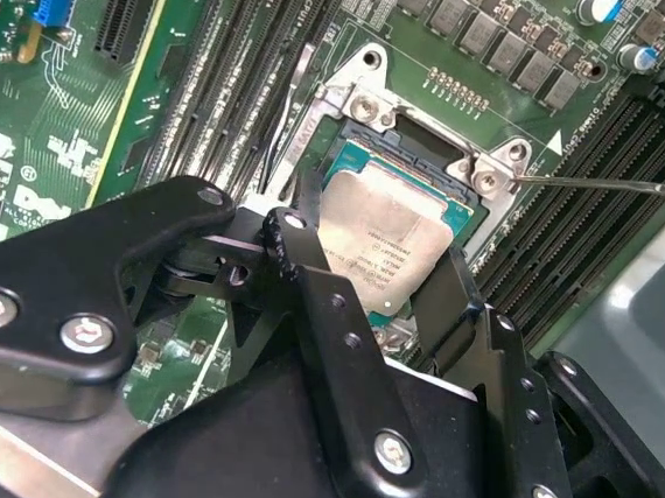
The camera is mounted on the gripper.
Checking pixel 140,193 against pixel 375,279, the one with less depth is pixel 140,193.
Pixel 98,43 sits 132 mm from the camera.
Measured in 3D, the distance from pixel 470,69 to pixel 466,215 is 45 mm.
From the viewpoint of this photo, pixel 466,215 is 143 mm away.
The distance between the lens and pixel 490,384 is 94 mm.
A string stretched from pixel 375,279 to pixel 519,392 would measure 65 mm.
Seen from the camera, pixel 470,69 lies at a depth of 141 mm.
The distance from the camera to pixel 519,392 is 90 mm.
